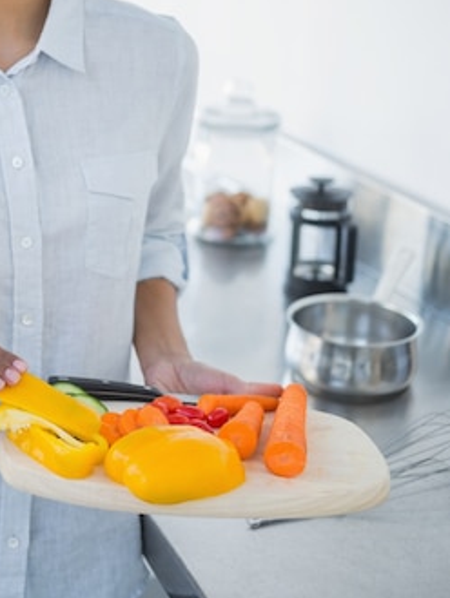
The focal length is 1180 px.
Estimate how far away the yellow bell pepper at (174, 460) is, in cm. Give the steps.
Opposite edges: (104, 464), (243, 465)
True span across the line of sight: about 11.0 cm
Apparent span = sqrt((243 - 104)^2 + (465 - 464)^2) = 139 px
Depth = focal length * true span / apparent span = 1180 * 11.0 / 139 = 93.4 cm
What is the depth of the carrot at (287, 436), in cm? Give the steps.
Opposite edges: (288, 384), (287, 478)
True span across the line of sight: about 7.7 cm
Apparent span = sqrt((288 - 287)^2 + (478 - 384)^2) = 94 px
Depth = focal length * true span / apparent span = 1180 * 7.7 / 94 = 96.7 cm
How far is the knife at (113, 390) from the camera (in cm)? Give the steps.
Opposite edges: (48, 382), (165, 394)
True span across the line of sight: about 10.6 cm
Apparent span = sqrt((165 - 48)^2 + (394 - 382)^2) = 118 px
Depth = focal length * true span / apparent span = 1180 * 10.6 / 118 = 106.0 cm
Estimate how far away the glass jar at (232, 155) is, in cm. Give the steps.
Opposite edges: (239, 84), (220, 245)
True span across the line of sight: about 28.5 cm
Apparent span = sqrt((239 - 220)^2 + (245 - 84)^2) = 162 px
Depth = focal length * true span / apparent span = 1180 * 28.5 / 162 = 207.6 cm
